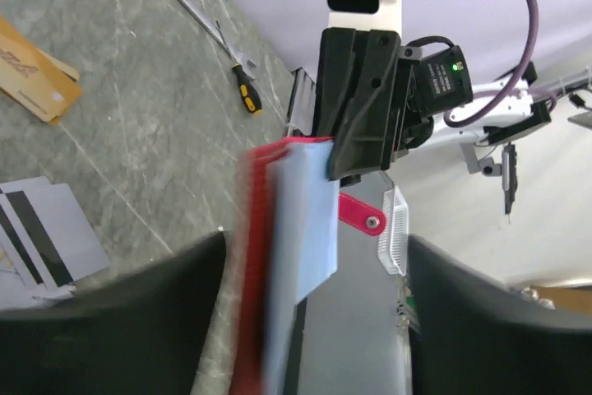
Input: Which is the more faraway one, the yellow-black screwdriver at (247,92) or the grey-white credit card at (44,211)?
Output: the yellow-black screwdriver
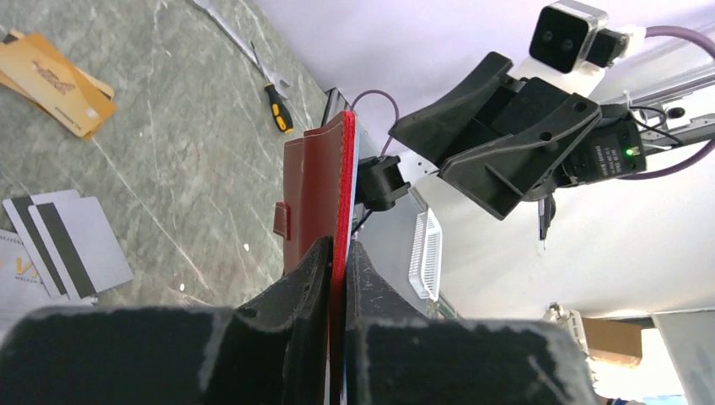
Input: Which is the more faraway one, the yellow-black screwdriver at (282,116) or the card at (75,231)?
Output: the yellow-black screwdriver
